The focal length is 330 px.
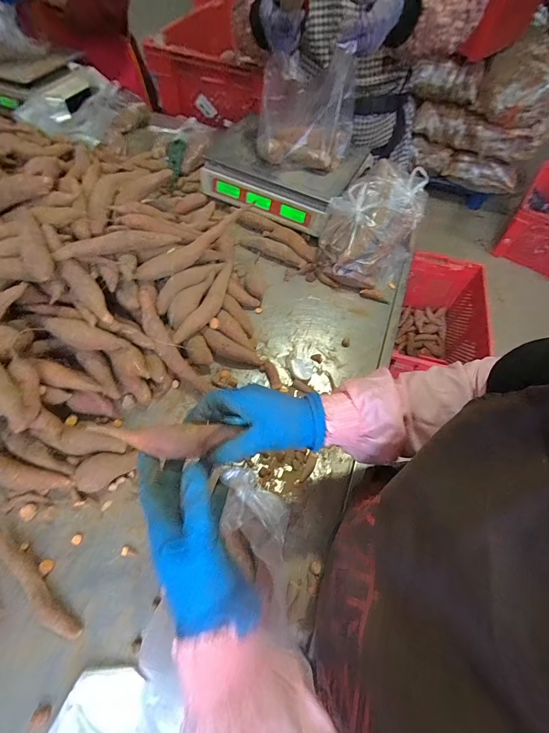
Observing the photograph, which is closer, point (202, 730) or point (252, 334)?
point (202, 730)

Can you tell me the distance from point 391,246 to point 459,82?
2017 millimetres

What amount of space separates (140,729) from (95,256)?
0.624 meters

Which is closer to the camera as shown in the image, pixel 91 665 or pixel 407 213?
pixel 91 665

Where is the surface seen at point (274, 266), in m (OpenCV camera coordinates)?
(-0.001, -0.227, 0.763)

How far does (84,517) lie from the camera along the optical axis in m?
0.465

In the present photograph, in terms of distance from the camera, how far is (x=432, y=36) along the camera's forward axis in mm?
770

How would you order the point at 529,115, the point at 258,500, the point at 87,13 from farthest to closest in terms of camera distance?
the point at 529,115 > the point at 87,13 > the point at 258,500

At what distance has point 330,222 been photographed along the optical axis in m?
0.719

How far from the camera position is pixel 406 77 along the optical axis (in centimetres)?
91.6

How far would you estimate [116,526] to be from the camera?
0.463 meters

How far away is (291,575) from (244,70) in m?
1.160

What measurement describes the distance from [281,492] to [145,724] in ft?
0.921

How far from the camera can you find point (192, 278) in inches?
24.44

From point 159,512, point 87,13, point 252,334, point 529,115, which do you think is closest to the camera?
point 159,512

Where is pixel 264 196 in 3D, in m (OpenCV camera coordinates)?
(-0.023, -0.398, 0.783)

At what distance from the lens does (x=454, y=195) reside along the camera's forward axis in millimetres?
2238

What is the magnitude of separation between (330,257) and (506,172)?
2.175 meters

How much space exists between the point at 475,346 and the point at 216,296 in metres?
1.501

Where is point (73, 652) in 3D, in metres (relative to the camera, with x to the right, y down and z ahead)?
(-0.233, 0.331, 0.387)

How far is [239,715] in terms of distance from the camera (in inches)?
7.38

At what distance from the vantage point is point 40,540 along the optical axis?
1.460ft

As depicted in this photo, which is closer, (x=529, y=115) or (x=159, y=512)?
(x=159, y=512)
